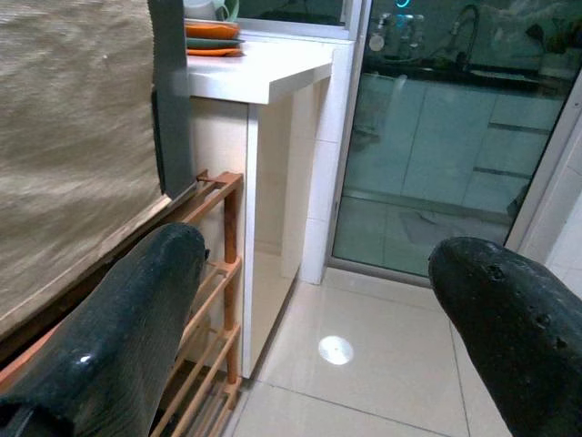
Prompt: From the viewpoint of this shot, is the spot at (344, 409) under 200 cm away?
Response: Yes.

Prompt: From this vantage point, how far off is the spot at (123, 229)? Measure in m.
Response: Around 0.380 m.

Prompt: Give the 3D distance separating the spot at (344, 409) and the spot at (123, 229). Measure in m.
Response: Around 0.768 m.

